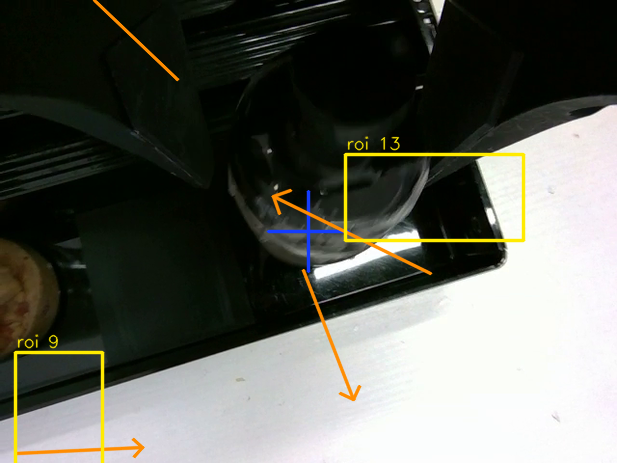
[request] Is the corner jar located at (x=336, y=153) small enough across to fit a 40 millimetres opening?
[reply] No.
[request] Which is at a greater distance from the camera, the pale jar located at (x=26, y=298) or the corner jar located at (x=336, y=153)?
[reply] The pale jar.
